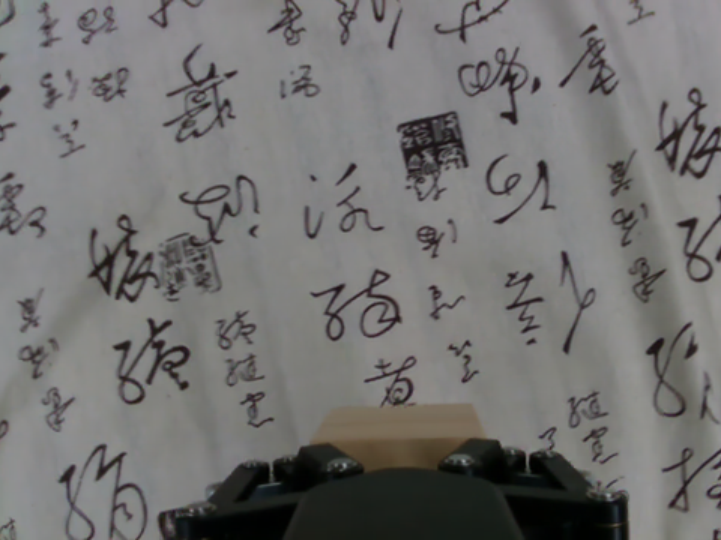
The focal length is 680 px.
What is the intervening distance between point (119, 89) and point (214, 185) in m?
0.067

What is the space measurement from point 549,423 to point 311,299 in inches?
5.26

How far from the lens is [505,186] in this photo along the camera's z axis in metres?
0.332

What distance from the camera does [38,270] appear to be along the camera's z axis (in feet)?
1.148

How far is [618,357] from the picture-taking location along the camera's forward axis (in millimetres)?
326

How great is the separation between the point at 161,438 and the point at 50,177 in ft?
0.464

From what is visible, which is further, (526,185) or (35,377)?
(35,377)

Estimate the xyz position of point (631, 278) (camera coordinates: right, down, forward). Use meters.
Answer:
(0.133, 0.004, 0.325)

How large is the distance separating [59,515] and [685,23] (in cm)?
39.5

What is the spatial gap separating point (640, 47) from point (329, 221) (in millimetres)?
174

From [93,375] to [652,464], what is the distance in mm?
282

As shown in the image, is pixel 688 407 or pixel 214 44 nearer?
pixel 688 407

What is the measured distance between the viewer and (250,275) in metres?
0.343

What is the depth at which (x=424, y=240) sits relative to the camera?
33.5cm

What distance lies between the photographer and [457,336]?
335mm

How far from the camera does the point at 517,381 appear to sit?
1.089 ft

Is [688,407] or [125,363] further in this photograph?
[125,363]

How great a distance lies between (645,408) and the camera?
32.5 cm

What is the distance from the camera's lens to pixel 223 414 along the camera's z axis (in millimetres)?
344

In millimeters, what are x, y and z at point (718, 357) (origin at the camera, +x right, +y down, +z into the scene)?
(175, 43, 322)

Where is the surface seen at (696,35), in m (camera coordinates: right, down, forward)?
(0.163, -0.114, 0.322)
